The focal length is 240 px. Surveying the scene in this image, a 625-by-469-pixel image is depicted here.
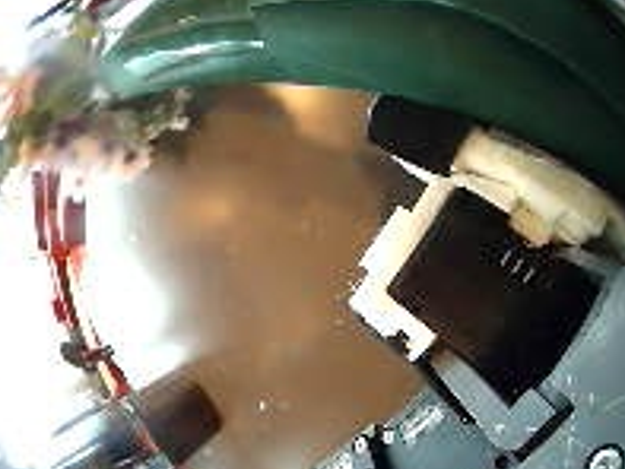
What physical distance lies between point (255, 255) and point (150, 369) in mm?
356

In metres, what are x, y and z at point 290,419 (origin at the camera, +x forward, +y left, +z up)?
(0.184, 0.019, -0.175)

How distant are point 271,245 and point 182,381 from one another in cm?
24.8

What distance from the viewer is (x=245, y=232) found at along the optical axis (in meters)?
0.183

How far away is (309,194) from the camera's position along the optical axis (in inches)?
6.11

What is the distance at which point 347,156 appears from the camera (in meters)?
0.142

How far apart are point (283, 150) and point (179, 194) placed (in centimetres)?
12.5

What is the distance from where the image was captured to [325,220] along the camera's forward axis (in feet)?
0.500

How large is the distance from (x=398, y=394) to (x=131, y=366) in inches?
21.41

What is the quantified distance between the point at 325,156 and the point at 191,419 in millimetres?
322

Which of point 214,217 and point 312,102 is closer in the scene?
point 312,102

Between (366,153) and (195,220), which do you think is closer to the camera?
(366,153)

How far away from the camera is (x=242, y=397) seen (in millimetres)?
212

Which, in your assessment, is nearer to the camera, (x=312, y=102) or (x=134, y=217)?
(x=312, y=102)

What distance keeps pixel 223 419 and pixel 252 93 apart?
0.360 metres

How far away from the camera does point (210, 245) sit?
0.203 metres

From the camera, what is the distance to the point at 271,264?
6.87 inches

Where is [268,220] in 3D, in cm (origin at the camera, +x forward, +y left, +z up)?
(17.2, 3.2, 1.1)

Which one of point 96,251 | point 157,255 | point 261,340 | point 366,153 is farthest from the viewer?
point 96,251

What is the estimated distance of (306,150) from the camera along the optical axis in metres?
0.153

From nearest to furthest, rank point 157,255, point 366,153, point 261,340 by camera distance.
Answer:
point 366,153, point 261,340, point 157,255

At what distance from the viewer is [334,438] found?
16.2cm

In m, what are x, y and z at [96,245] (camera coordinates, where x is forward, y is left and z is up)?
(0.366, 0.421, 0.000)
